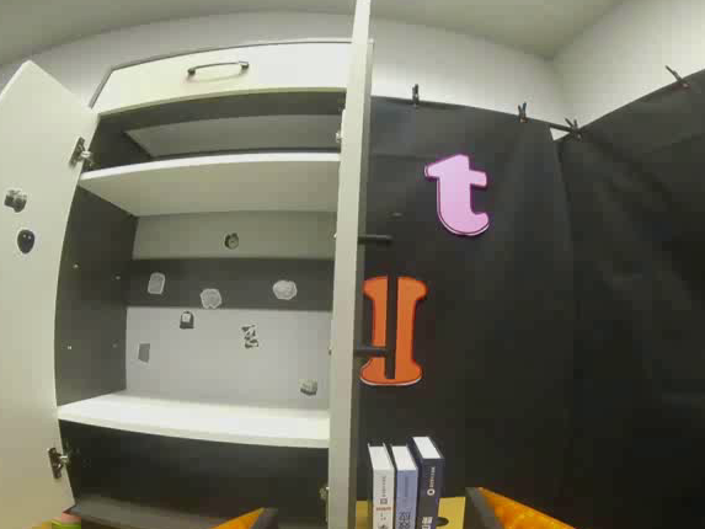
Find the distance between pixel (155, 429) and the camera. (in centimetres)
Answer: 43.8 centimetres
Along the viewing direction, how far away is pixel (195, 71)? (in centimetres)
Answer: 59.4 centimetres
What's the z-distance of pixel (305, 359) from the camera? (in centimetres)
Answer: 71.2 centimetres
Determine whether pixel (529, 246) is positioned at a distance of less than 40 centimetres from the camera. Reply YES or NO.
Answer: NO
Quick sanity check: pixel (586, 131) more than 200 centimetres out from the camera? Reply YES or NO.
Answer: NO
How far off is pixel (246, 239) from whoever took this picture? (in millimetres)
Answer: 763 millimetres
